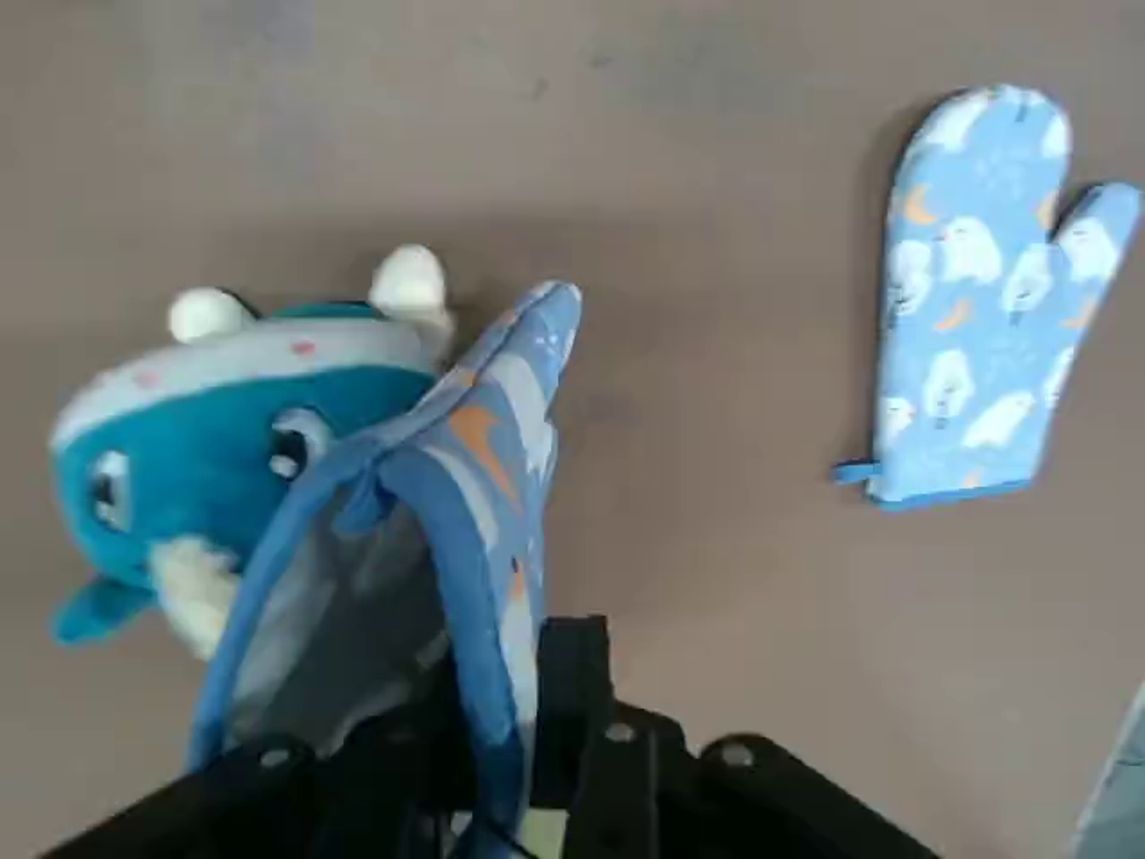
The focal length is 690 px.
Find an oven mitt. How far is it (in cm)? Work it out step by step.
Position in the image: (992, 299)
Edge pixels: (893, 506), (1054, 104)
Size in the image = √((1054 − 893)² + (506 − 104)²) = 433 px
Actual size ≈ 25.5 cm
Depth = focal length × actual size / size in the image = 690 × 25.5 / 433 = 40.6 cm
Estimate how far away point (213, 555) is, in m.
0.203
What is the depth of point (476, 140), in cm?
35.0
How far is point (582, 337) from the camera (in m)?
0.403
